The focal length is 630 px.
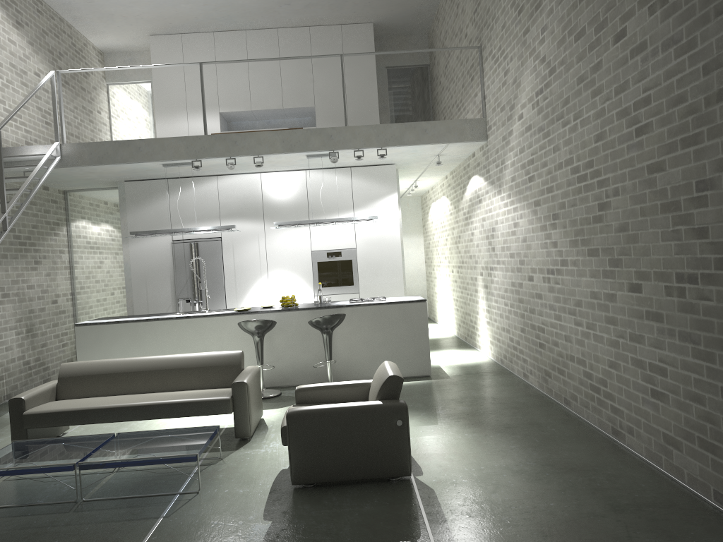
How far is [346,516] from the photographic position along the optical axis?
375cm

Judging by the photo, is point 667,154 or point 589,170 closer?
point 667,154

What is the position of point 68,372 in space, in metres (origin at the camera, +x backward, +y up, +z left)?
(-6.12, -1.00, 2.86)

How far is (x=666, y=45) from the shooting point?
375 cm

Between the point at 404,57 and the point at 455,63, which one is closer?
the point at 455,63

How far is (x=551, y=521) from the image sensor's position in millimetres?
3500

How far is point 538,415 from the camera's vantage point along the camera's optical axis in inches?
226

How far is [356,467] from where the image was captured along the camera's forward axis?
425 centimetres

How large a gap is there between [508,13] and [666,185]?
3.88 metres

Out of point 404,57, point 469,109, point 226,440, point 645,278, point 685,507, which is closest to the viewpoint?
point 685,507

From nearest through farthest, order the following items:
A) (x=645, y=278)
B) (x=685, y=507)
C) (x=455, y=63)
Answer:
(x=685, y=507)
(x=645, y=278)
(x=455, y=63)

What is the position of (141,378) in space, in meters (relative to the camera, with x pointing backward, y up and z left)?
(-6.09, -1.05, 2.14)

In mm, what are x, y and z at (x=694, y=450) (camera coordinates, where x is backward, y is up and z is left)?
(-3741, -1074, -1989)

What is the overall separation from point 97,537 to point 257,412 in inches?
89.9

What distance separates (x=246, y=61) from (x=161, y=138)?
1.51 meters

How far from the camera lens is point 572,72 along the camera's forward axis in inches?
205

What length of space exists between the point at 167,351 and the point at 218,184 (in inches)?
118

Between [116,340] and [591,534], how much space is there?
20.4 feet

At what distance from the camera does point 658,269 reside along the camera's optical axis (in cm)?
402

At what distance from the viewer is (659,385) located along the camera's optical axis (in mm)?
4105

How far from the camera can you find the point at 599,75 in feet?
15.4

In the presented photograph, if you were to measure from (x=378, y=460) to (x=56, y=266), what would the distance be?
753 cm
